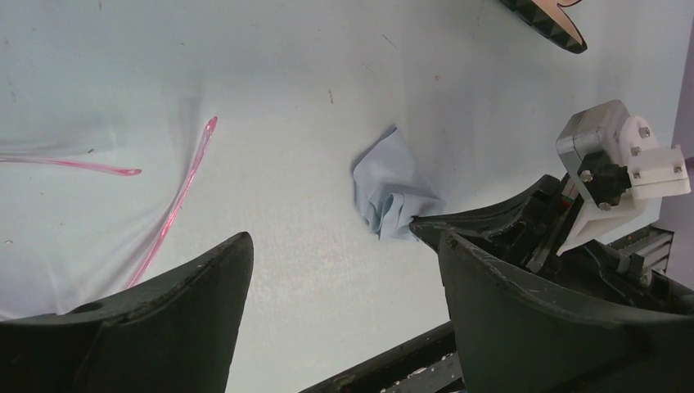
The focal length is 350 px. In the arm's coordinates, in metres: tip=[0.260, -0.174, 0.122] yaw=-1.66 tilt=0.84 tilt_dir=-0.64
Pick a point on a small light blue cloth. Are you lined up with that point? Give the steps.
Small light blue cloth: at (396, 196)
Spot straight below the gripper: (264, 196)
Gap right in the image ≈ 0.112 m
Gap up in the image ≈ -0.010 m
Image right, in the arm's axes = (cos(yaw), sin(yaw)) = (cos(-1.66), sin(-1.66)) = (-0.089, -0.996)
Image up, in the arm's axes = (-sin(yaw), cos(yaw)) = (0.996, -0.089)
Move = gap right · image right + gap up · image up = 0.112 · (-0.089, -0.996) + (-0.010) · (0.996, -0.089) = (-0.020, -0.111) m
Goal = tip + move = (0.260, -0.174) + (-0.020, -0.111) = (0.240, -0.285) m
Length of the move = √((-0.020)² + (-0.111)²) = 0.113 m
Lined up (within 0.02 m)? 0.113 ≥ 0.02, so no
